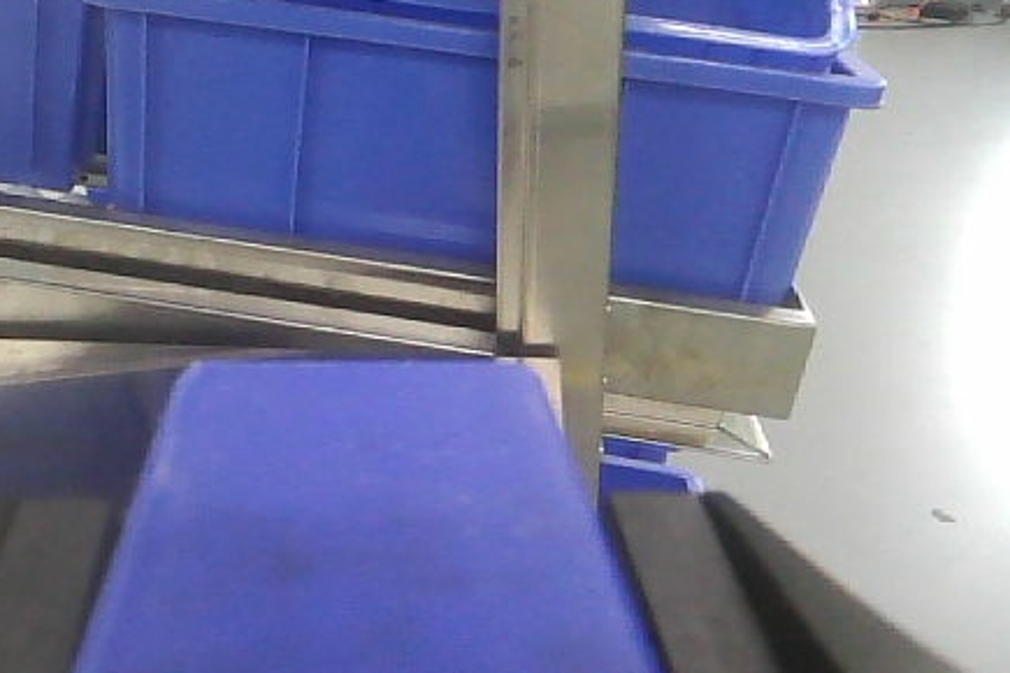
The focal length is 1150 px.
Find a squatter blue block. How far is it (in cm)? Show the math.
Position in the image: (368, 641)
Endpoints: (96, 609), (637, 609)
Size in the image = 637 - 96 = 541 px
Physical size ≈ 4.1 cm
Distance from the camera = focal length · physical size / size in the image = 1150 · 4.1 / 541 = 8.7 cm
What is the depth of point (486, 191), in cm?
70.1
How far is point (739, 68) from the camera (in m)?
0.65
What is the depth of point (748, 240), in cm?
69.6
